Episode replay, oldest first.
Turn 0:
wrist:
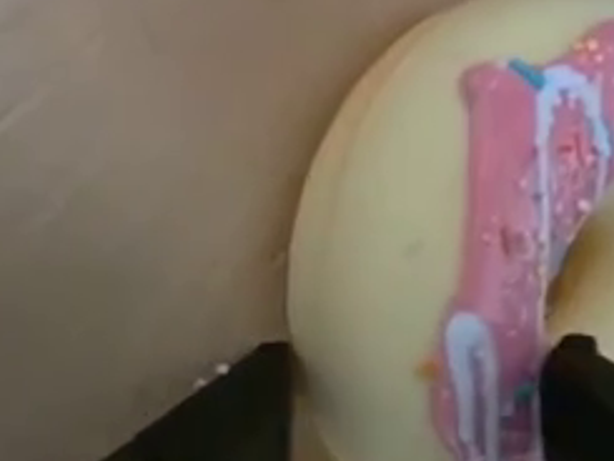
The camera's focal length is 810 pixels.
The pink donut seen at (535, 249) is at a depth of 9.4 cm.
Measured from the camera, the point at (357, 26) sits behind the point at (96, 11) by 2.4 cm.
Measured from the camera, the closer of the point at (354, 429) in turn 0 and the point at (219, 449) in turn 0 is the point at (219, 449) in turn 0.
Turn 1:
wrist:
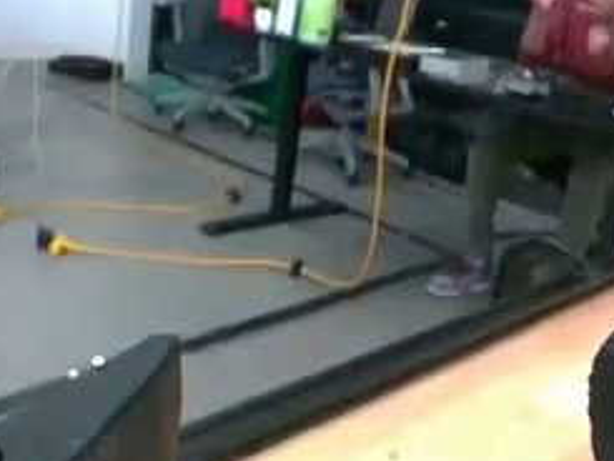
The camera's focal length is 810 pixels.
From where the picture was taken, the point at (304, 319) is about 230.7 cm away.
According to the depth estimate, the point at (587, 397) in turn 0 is 8.5 cm from the camera.
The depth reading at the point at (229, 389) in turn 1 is 190.2 cm.
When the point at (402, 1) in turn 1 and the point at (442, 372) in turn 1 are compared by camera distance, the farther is the point at (402, 1) in turn 1.
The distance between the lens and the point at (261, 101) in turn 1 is 370.0 cm.
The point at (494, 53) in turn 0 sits 9.5 cm from the camera.
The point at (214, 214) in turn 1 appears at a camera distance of 304.2 cm.
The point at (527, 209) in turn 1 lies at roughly 288.3 cm from the camera.
